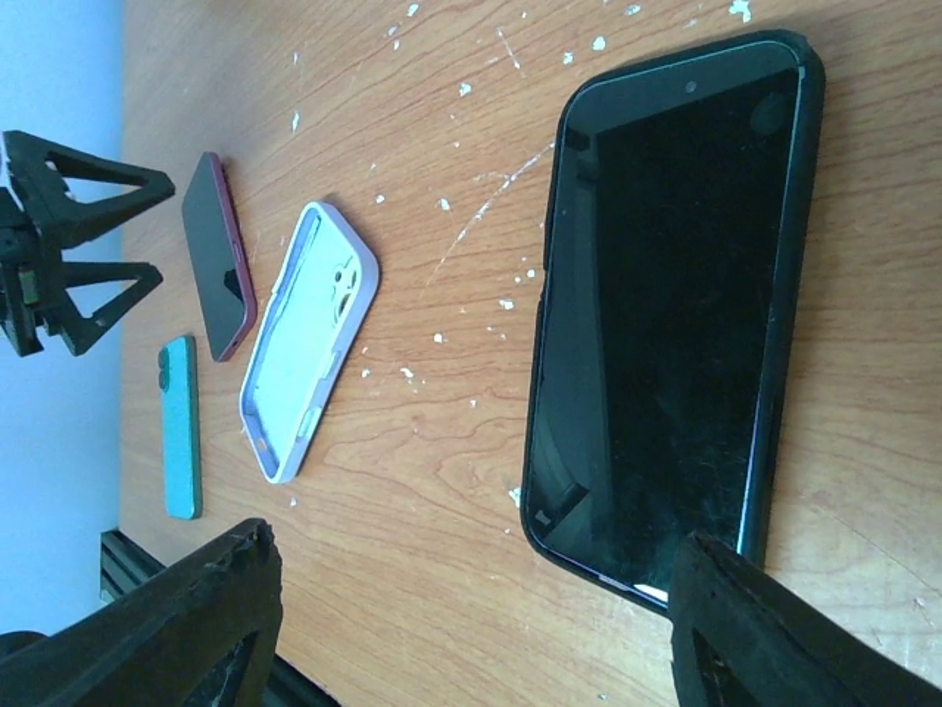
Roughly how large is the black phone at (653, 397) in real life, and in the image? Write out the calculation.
Physical size ≈ 15.0 cm
Edges: (627, 597), (700, 48)
Apparent size = sqrt((700 - 627)^2 + (597 - 48)^2) = 554 px
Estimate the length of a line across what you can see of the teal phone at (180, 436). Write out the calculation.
Physical size ≈ 14.5 cm
Edges: (175, 340), (185, 519)
Apparent size = sqrt((185 - 175)^2 + (519 - 340)^2) = 179 px
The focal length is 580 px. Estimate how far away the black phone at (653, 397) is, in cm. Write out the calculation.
Distance = focal length * physical size / apparent size = 580 * 15.0 / 554 = 15.7 cm
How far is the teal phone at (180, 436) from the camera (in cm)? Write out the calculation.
Distance = focal length * physical size / apparent size = 580 * 14.5 / 179 = 47.0 cm
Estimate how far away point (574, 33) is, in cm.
19.3
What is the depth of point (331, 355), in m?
0.286
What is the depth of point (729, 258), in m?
0.142
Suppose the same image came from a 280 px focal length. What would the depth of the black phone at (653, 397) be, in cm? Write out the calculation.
Distance = focal length * physical size / apparent size = 280 * 15.0 / 554 = 7.6 cm
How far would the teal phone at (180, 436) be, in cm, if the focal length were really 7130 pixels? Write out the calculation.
Distance = focal length * physical size / apparent size = 7130 * 14.5 / 179 = 577.6 cm
